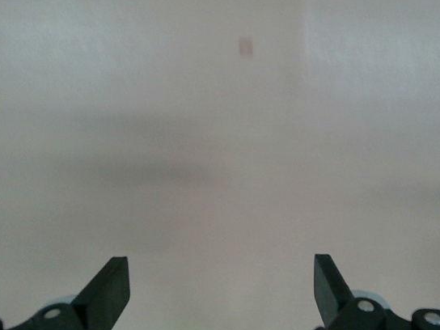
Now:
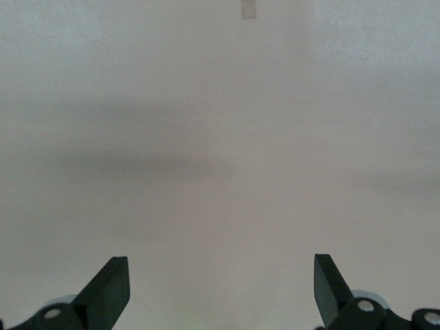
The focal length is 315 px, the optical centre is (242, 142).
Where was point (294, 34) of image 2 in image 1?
[287, 68]
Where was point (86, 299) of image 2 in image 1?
on the gripper
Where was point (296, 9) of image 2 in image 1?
[288, 46]
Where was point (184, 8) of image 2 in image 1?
[189, 45]
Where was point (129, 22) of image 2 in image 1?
[141, 56]
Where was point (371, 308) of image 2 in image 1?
on the gripper
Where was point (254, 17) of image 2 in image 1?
[251, 53]
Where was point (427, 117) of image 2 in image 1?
[409, 144]
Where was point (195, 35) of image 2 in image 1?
[199, 68]
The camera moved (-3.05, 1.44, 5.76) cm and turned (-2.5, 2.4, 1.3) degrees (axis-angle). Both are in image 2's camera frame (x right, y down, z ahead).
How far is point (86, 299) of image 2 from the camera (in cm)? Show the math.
In image 1: it moves with the camera, so can't triangulate
Depth by eye ≈ 11.4 cm
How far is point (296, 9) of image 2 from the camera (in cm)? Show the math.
In image 1: (288, 46)
Lens distortion: small
With the camera's turn undone = (288, 46) rotated by (2.5, -2.4, -1.3) degrees = (273, 30)
Shift in x = 273 - 296 = -23 px
Pixels from centre = 273 - 242 = 31 px
Depth = (focal length * move right - pixels from centre * move ahead) / shift = (315 * (-3.05) - 31 * 5.76) / (-23) = (-960.75 - 178.56) / (-23) = -1139.31 / (-23) = 49.5 cm
